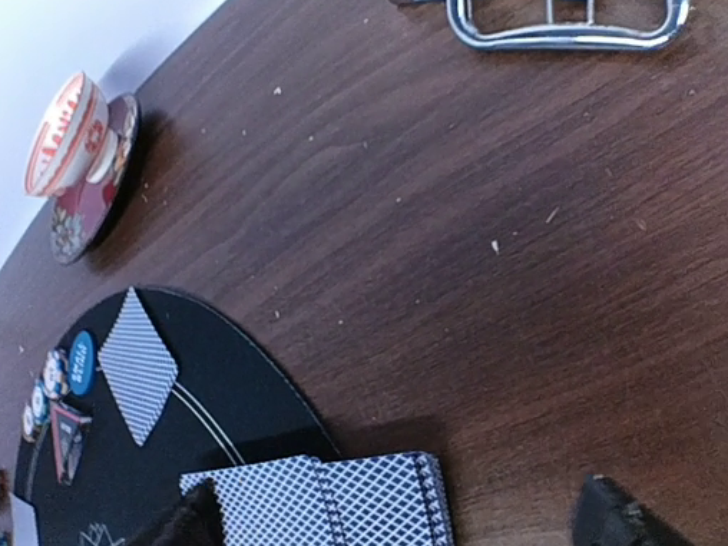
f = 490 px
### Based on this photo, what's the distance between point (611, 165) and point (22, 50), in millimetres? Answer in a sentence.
The direct distance between point (611, 165) and point (22, 50) works out to 496 millimetres.

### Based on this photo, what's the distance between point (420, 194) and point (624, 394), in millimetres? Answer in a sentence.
The direct distance between point (420, 194) and point (624, 394) works out to 111 millimetres.

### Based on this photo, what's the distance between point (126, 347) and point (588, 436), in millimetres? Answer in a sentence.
The direct distance between point (126, 347) and point (588, 436) works out to 274 millimetres.

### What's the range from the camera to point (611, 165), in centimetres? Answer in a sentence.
In camera coordinates, point (611, 165) has a depth of 15.3 centimetres.

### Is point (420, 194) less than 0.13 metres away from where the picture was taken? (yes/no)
No.

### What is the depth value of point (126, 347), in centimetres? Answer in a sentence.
The estimated depth of point (126, 347) from the camera is 29.2 centimetres.

